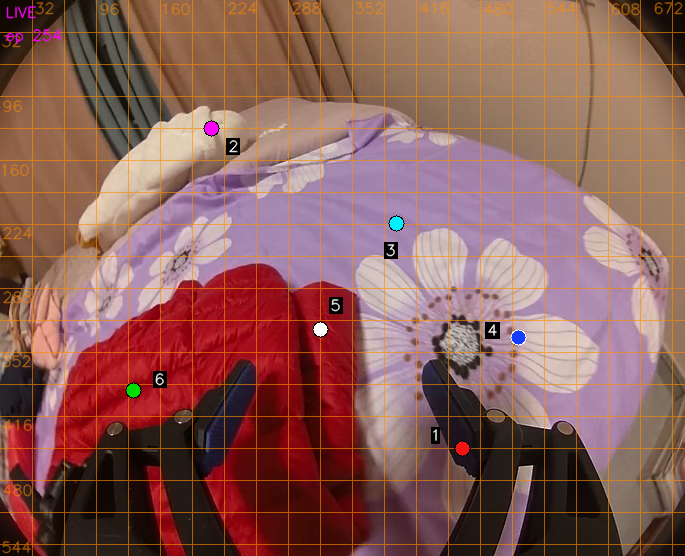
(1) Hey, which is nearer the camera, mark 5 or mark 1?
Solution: Mark 1
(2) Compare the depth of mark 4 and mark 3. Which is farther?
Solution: Mark 3
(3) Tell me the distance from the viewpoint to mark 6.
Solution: About 14.6 cm
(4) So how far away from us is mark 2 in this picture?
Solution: About 43.6 cm
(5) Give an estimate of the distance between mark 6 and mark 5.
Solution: About 15.7 cm
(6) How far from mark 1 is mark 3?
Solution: About 24.7 cm
